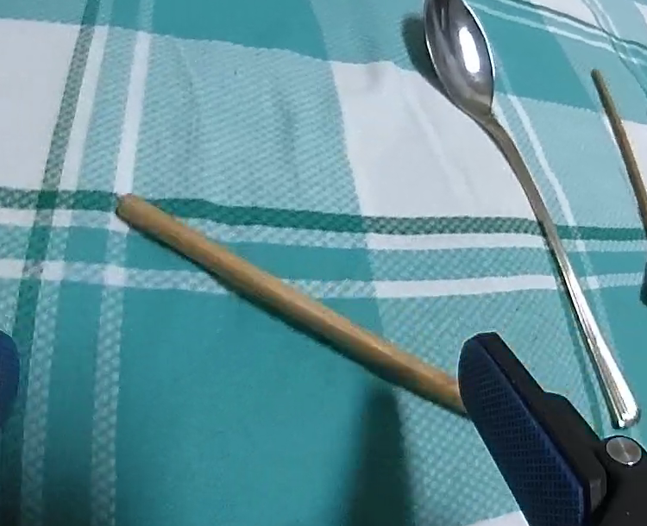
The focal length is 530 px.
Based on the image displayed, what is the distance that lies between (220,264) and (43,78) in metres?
0.088

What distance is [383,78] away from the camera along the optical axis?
0.206 metres

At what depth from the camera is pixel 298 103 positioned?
0.600 ft

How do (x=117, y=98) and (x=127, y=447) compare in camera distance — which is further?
(x=117, y=98)

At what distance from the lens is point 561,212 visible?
20.6 cm

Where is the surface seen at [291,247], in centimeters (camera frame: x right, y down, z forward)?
(-0.9, -0.5, 15.4)

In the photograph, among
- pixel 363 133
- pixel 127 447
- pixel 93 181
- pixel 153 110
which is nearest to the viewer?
pixel 127 447

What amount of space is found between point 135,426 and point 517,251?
13.9 centimetres

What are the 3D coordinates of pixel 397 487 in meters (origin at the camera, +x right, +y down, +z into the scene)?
(0.021, 0.058, 0.129)

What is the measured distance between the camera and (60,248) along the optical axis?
0.418ft

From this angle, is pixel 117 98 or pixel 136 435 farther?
pixel 117 98

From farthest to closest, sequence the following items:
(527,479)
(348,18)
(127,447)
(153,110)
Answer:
(348,18) → (153,110) → (127,447) → (527,479)

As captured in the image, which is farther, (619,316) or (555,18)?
(555,18)

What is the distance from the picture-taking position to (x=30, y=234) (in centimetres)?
12.6

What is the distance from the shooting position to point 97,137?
14.7 centimetres

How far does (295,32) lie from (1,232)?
141 millimetres

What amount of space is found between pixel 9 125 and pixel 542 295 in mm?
186

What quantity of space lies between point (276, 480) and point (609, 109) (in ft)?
0.877

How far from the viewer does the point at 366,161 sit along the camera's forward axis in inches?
7.10

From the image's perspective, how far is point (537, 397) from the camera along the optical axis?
9.1cm

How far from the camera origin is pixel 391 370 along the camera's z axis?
14.5 centimetres

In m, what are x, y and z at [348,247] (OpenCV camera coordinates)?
(0.007, -0.005, 0.161)

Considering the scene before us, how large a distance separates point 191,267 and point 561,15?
31.5 centimetres
